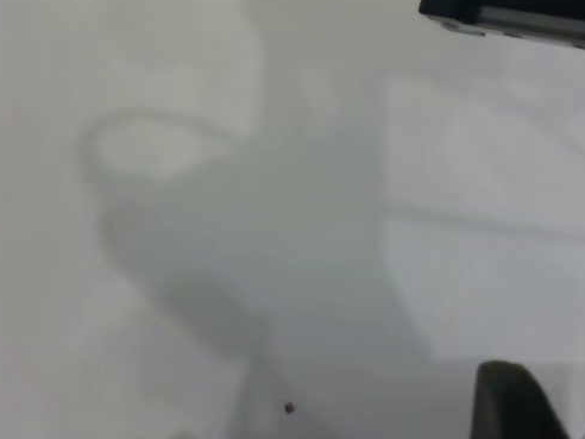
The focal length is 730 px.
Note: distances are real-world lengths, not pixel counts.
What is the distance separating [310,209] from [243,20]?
9.7cm

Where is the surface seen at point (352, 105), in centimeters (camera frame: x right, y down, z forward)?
(2.9, -5.5, 35.4)

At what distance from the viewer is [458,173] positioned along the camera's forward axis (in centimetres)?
36.2

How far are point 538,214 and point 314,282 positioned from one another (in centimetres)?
13.1

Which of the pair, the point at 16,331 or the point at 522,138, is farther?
the point at 522,138

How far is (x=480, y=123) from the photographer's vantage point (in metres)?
0.377

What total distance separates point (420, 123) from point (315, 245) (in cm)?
9.1

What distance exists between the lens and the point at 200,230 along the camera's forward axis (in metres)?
0.307

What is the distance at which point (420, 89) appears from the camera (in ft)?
1.220

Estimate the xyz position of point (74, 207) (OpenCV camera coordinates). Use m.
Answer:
(-0.086, -0.005, 0.293)

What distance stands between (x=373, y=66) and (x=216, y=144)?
0.317 feet

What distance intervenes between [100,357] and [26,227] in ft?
0.188

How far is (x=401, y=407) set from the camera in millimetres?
310

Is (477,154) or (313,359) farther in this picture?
(477,154)

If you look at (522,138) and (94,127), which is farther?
(522,138)

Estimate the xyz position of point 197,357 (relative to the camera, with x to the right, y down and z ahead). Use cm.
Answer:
(-3.8, 5.5, 29.1)

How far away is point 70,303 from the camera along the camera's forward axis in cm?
28.2

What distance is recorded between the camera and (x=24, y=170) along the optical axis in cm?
29.1

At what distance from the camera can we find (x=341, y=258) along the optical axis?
0.325 metres

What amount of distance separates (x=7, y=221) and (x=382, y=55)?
19.5 centimetres

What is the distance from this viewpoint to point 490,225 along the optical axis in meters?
0.357
